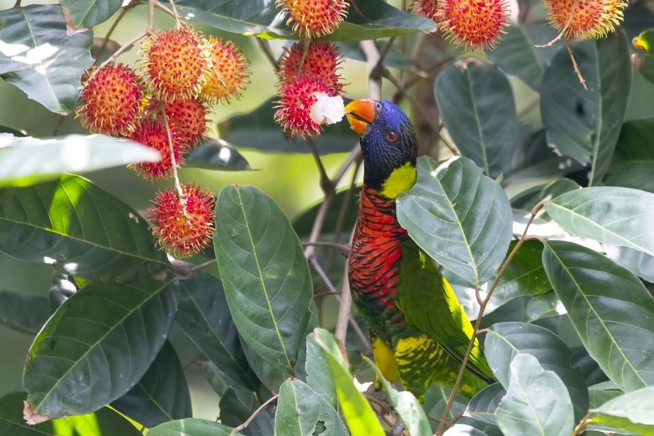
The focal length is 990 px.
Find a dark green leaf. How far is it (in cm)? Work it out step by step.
Position in the image: (263, 274)
Opposite edges: (240, 187), (290, 372)
Apparent size = sqrt((290 - 240)^2 + (372 - 187)^2) = 192 px
True size: about 11.7 cm
Distance from the camera = focal length * true size / apparent size = 990 * 11.7 / 192 = 60.3 cm
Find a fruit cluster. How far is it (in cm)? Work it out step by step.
Position in the image: (167, 120)
Opposite edges: (165, 32), (176, 255)
Apparent size = sqrt((176 - 165)^2 + (255 - 32)^2) = 223 px
True size: about 13.0 cm
Distance from the camera = focal length * true size / apparent size = 990 * 13.0 / 223 = 57.7 cm
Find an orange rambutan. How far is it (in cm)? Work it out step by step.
Position in the image: (182, 220)
Opposite edges: (175, 255), (191, 183)
Apparent size = sqrt((191 - 175)^2 + (255 - 183)^2) = 74 px
True size: about 4.4 cm
Distance from the camera = focal length * true size / apparent size = 990 * 4.4 / 74 = 58.9 cm
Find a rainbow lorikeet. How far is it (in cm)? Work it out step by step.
Position in the image: (403, 268)
Opposite edges: (363, 99), (424, 397)
Apparent size = sqrt((424 - 363)^2 + (397 - 99)^2) = 304 px
True size: about 22.9 cm
Distance from the camera = focal length * true size / apparent size = 990 * 22.9 / 304 = 74.6 cm
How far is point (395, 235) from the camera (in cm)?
75.0
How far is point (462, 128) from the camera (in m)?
0.766
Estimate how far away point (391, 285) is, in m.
0.745
